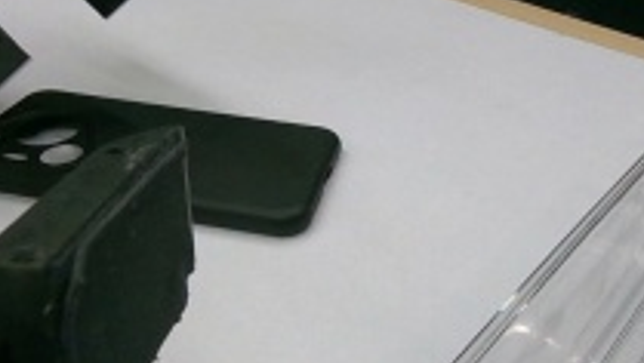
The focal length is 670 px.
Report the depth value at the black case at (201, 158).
311 mm or so.

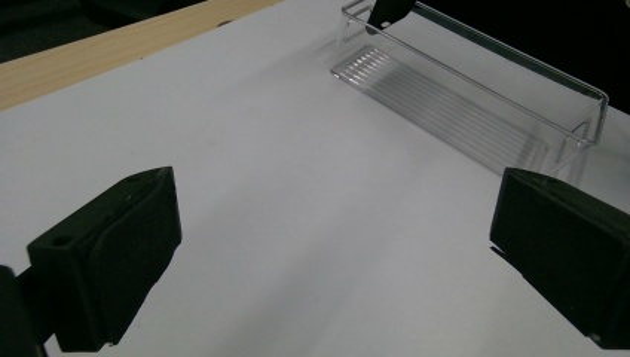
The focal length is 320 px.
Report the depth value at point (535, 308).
244 mm or so.

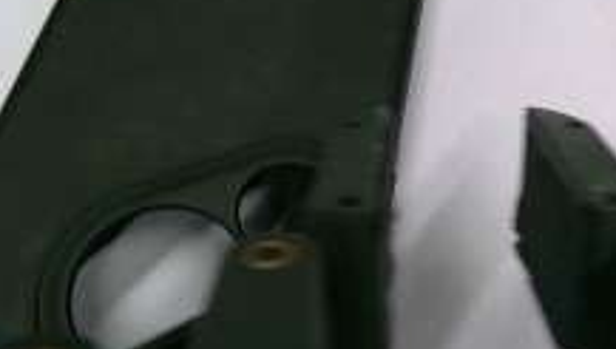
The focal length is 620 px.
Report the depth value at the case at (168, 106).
131 mm or so.

